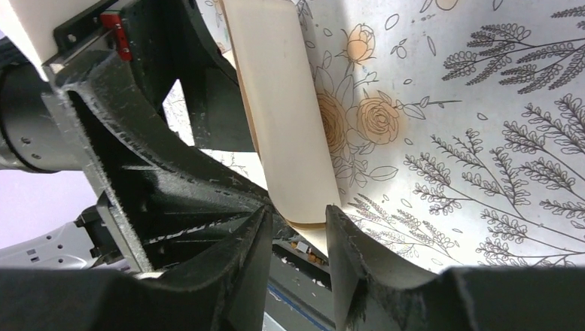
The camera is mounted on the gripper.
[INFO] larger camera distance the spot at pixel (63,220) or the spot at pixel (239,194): The spot at pixel (63,220)
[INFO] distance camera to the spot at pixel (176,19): 172 millimeters
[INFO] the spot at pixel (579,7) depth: 97 millimeters
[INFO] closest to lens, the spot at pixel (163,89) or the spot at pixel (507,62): The spot at pixel (507,62)
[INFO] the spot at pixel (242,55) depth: 161 millimeters
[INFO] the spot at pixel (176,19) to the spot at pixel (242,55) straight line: 44 millimeters
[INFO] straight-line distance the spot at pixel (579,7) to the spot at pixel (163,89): 175 millimeters
